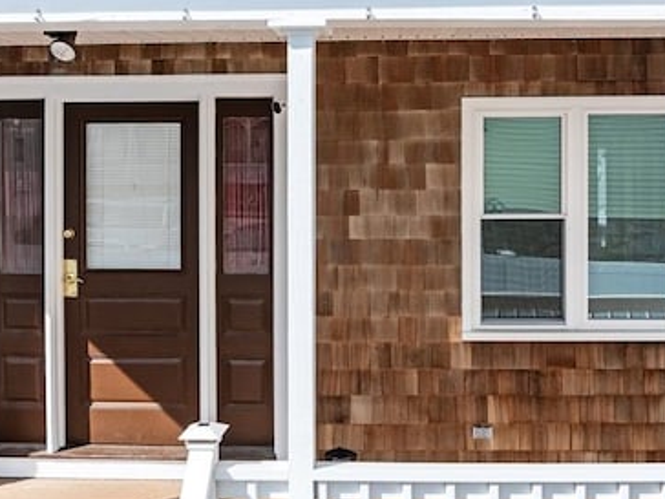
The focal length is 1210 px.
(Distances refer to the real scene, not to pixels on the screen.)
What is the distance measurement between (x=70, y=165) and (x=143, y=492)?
182cm

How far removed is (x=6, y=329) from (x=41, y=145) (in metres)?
1.04

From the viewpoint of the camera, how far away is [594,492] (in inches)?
173

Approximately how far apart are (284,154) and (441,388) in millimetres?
1521

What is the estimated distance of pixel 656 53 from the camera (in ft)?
20.8

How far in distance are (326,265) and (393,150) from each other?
2.36 ft

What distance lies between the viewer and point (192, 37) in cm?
580

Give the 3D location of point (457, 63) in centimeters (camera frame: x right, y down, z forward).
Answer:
(67, -99, 639)

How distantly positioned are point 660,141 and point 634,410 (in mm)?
1447

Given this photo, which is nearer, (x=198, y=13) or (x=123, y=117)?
(x=198, y=13)

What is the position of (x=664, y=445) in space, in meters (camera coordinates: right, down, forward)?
(1.78, 1.05, 6.53)

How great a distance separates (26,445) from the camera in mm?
6837

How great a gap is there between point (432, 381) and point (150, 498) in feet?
5.20

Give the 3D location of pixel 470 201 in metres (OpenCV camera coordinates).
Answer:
(0.74, -0.25, 6.44)

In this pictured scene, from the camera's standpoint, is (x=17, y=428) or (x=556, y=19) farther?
(x=17, y=428)

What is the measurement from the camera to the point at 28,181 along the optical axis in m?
6.77

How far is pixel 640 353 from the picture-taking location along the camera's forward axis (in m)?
6.48

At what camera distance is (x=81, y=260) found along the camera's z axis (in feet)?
22.2

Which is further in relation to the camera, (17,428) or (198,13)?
(17,428)

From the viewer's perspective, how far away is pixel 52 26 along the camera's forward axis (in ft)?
15.3

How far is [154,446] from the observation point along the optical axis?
6809 mm
